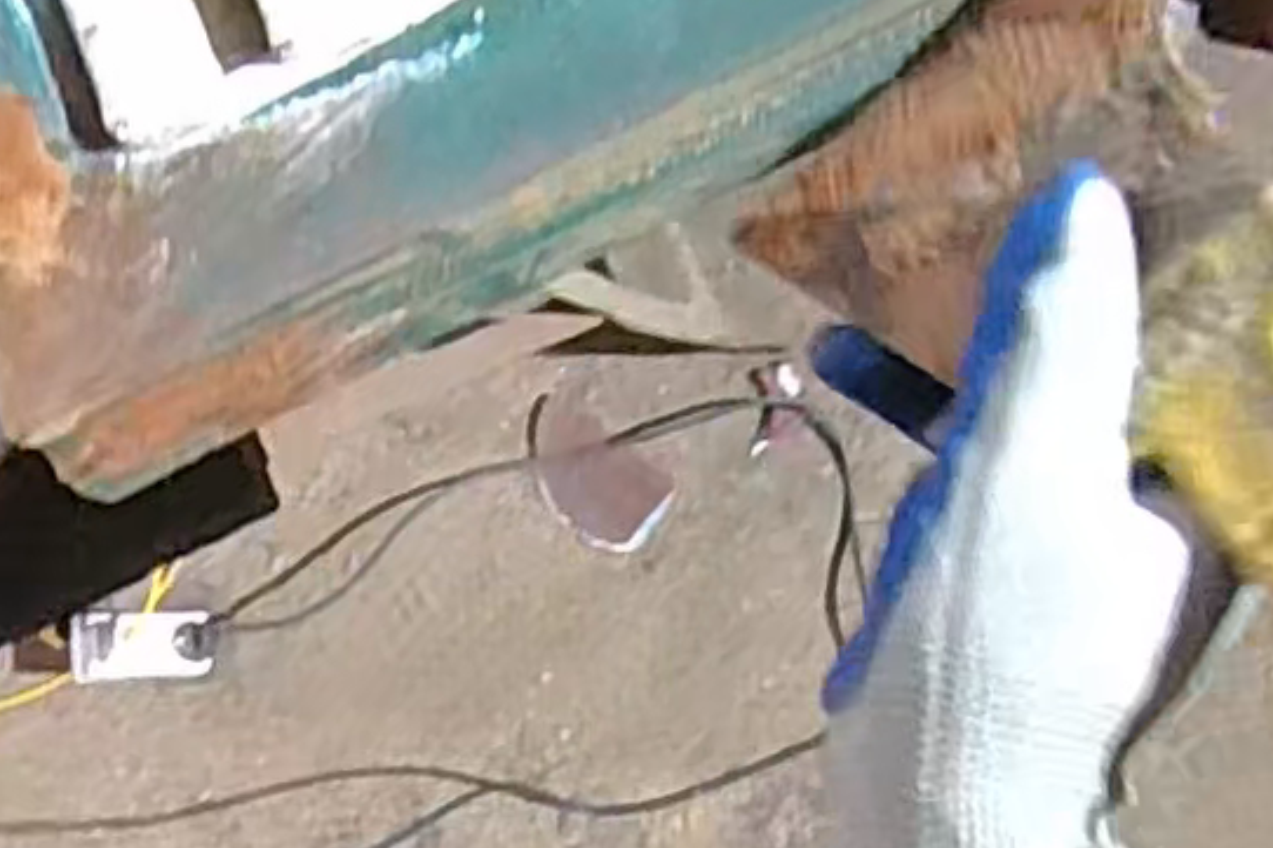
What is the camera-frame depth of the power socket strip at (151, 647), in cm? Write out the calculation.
Edge pixels: (68, 649), (216, 641)
Actual size across the view ≈ 11.8 cm
Size in pixels = √((216 − 68)² + (649 − 641)²) = 148 px
Focal length ≈ 1510 px
Depth = focal length × actual size / size in pixels = 1510 × 11.8 / 148 = 120.4 cm
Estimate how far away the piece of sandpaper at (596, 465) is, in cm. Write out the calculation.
Edge pixels: (527, 416), (659, 525)
Actual size across the view ≈ 13.6 cm
Size in pixels = √((659 − 527)² + (525 − 416)²) = 171 px
Depth = focal length × actual size / size in pixels = 1510 × 13.6 / 171 = 120.1 cm
